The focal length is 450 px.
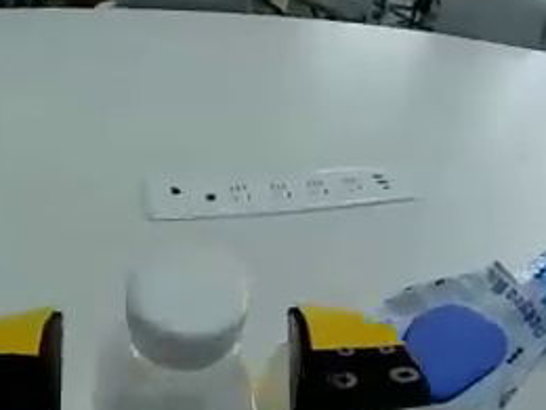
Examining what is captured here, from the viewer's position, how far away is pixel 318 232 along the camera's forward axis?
1.332 feet

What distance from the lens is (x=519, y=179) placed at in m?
0.560

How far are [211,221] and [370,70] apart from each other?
0.503 meters

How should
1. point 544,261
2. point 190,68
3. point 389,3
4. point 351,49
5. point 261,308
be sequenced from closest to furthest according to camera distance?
point 261,308, point 544,261, point 190,68, point 351,49, point 389,3

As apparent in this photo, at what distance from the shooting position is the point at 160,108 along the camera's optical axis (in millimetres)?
517

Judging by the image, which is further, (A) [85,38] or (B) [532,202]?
(A) [85,38]

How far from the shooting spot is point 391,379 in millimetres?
86

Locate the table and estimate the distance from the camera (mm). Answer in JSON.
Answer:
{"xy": [36, 144], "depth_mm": 412}

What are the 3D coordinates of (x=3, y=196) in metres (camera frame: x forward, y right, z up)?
(0.343, -0.238, -0.001)

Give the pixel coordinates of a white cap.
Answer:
(187, 305)

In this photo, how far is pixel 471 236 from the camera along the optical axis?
1.457 feet

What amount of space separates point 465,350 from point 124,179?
0.337m

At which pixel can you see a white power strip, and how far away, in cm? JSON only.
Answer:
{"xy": [278, 192], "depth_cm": 43.9}

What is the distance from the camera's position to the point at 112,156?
1.393ft

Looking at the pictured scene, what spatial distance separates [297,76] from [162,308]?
0.608m

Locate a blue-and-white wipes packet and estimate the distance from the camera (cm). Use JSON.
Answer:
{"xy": [460, 339], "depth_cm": 32.0}

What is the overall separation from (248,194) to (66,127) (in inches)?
8.55

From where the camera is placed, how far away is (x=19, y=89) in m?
0.486

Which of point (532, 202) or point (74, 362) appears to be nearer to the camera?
point (74, 362)

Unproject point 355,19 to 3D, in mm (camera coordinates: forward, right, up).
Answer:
(2537, 549, 1100)

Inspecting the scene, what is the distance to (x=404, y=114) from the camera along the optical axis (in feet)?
2.105
